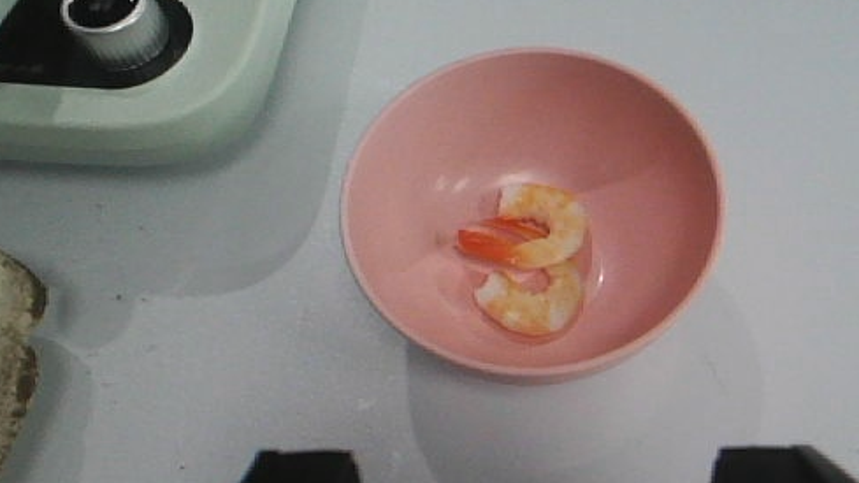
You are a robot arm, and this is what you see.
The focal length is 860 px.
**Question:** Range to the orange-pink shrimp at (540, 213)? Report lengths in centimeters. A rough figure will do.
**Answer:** The orange-pink shrimp at (540, 213) sits about 35 centimeters away.

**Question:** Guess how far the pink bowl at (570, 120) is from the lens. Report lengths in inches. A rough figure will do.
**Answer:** That's 14 inches.

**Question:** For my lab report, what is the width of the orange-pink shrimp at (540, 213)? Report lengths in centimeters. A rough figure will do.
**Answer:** 4 centimeters, roughly.

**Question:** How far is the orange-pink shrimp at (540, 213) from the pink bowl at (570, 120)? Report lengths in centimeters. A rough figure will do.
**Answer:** approx 4 centimeters

